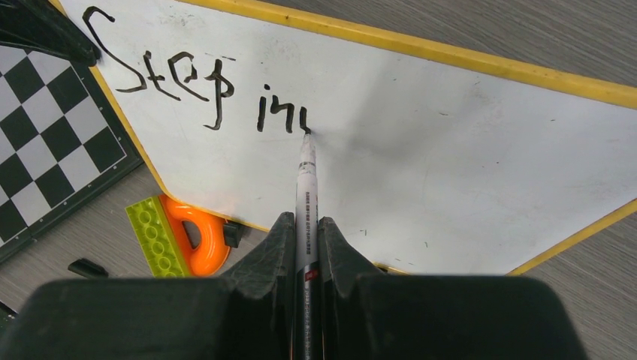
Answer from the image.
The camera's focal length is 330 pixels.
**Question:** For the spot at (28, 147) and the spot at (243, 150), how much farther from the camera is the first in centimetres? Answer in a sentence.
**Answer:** I'd say 12.5 centimeters.

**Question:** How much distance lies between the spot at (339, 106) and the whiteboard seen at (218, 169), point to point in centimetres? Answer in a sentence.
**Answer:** My estimate is 12.0 centimeters.

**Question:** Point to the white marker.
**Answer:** (306, 191)

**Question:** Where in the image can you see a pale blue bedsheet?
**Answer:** No pale blue bedsheet in view, so I can't say.

